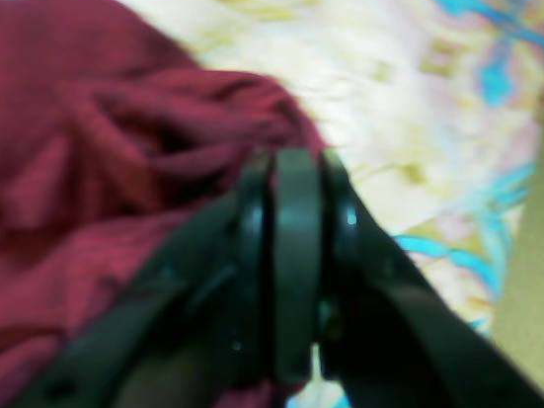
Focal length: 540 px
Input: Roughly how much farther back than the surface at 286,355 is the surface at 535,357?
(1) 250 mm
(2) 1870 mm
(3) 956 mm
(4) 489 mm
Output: 3
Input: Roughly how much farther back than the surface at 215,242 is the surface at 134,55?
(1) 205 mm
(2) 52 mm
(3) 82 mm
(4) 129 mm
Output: 2
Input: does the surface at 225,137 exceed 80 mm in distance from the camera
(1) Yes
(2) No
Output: 1
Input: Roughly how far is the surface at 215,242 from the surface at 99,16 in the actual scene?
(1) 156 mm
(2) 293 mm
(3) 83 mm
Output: 3
